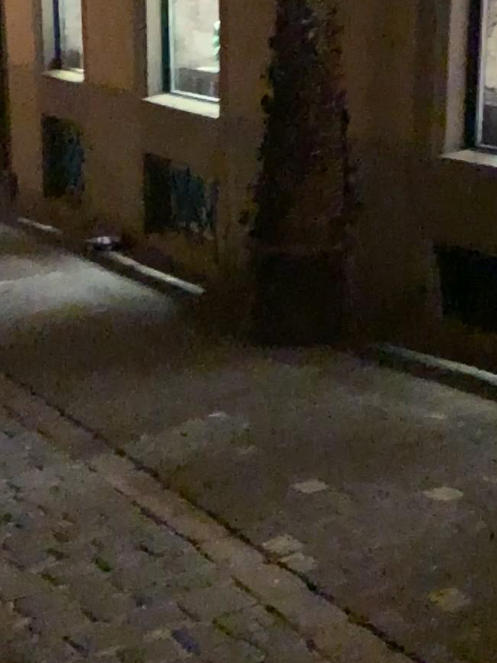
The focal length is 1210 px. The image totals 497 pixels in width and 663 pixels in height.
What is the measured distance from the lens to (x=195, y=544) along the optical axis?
3612mm

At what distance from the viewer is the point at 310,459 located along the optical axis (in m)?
4.23

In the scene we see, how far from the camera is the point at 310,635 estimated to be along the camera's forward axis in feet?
9.93

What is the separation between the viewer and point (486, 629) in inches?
118

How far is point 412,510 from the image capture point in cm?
375
